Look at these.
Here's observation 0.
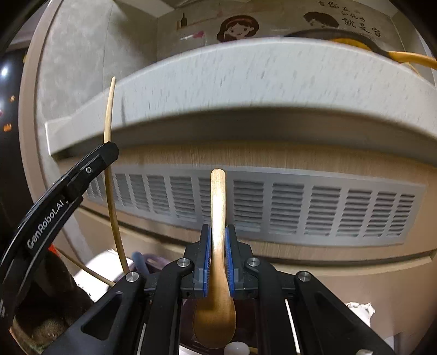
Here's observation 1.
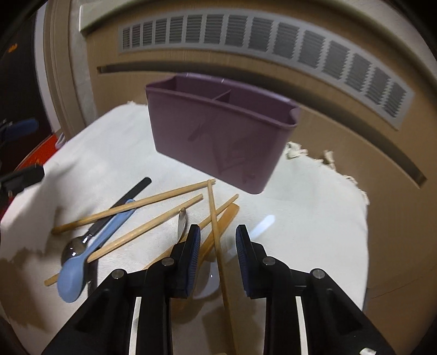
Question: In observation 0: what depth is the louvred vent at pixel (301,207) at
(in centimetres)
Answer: 14.6 cm.

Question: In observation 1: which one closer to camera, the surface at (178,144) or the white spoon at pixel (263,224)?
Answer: The white spoon at pixel (263,224).

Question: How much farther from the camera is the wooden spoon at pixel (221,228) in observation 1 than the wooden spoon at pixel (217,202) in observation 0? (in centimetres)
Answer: 4.7 cm.

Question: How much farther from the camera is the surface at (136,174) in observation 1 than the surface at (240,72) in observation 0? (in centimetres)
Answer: 11.2 cm.

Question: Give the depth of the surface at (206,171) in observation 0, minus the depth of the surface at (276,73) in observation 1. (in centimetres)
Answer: -2.7 cm.

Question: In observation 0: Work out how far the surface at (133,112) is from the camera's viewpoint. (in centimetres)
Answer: 14.8 cm.

